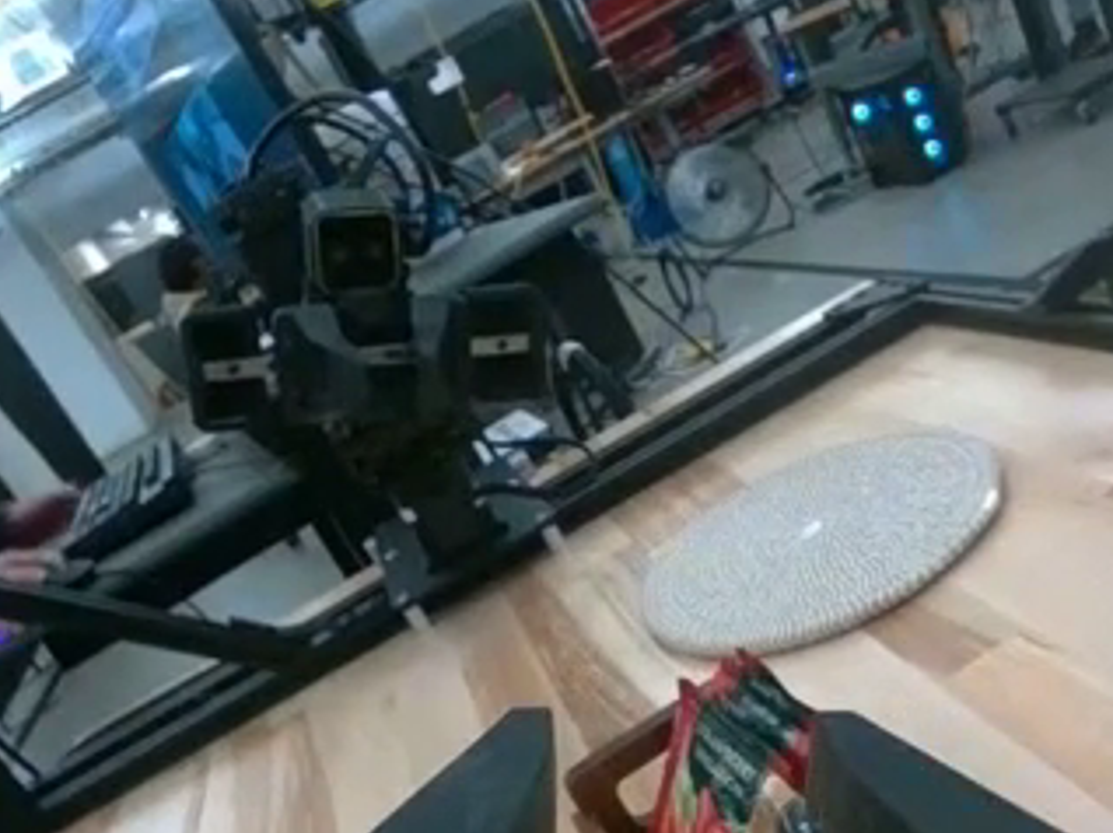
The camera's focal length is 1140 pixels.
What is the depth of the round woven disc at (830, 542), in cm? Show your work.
True size ≈ 19.1 cm
Edge pixels: (651, 632), (995, 460)
Size in the image = sqrt((995 - 651)^2 + (632 - 460)^2) = 385 px
Depth = focal length * true size / size in the image = 1140 * 19.1 / 385 = 56.6 cm
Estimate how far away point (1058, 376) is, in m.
0.629
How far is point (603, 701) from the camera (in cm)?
56.0
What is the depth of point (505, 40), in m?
4.460
